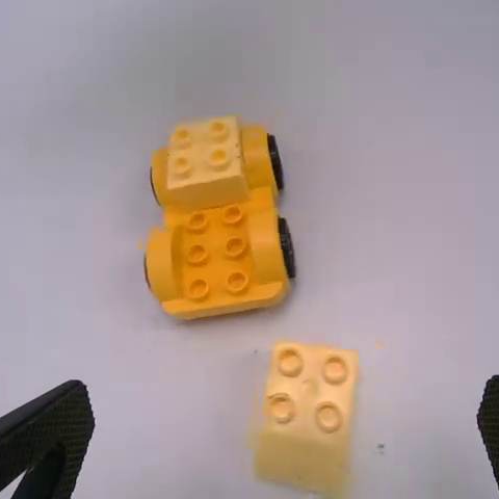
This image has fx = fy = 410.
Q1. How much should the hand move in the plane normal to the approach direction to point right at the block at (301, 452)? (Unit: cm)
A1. 0.5 to the right and 4.8 down

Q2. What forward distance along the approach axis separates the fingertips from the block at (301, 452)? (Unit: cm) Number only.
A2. 2.3

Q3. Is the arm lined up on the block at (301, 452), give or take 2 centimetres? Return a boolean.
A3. false

